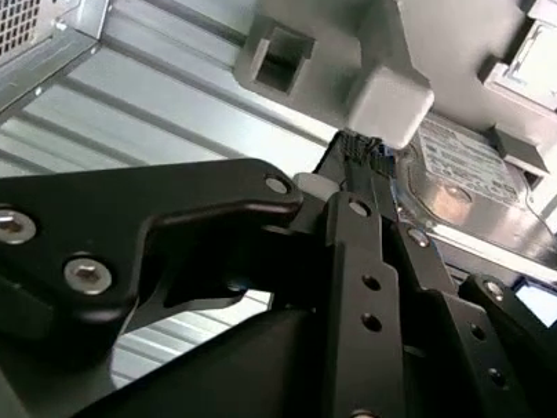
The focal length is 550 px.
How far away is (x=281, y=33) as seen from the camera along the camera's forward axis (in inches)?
12.88

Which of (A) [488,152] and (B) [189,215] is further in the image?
(A) [488,152]

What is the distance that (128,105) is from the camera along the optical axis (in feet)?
1.265

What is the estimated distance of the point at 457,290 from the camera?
0.367 ft

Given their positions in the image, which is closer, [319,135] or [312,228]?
[312,228]

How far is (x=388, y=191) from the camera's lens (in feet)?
0.481

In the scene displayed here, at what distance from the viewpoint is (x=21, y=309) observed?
0.227 ft

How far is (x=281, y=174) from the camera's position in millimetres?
120

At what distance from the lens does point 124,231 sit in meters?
0.083

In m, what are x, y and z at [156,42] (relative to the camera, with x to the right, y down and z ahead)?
(-0.078, -0.108, 0.359)

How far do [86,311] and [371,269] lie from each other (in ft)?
0.162

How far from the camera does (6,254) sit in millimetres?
70

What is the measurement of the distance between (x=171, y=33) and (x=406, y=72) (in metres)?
0.196

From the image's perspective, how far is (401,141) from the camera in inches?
8.60

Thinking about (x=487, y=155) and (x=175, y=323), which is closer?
(x=487, y=155)

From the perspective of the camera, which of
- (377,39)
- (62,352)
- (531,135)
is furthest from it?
(531,135)

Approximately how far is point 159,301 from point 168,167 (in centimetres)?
2.4

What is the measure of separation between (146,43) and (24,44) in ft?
0.284

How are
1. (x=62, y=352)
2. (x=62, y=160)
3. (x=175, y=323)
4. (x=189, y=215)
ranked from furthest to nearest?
(x=175, y=323)
(x=62, y=160)
(x=189, y=215)
(x=62, y=352)

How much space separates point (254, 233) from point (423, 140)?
0.707 feet

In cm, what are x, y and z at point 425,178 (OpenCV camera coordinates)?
(7.2, -1.5, 26.1)

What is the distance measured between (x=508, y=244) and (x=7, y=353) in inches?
8.64

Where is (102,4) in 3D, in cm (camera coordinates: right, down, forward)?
(-10.6, -12.4, 33.9)
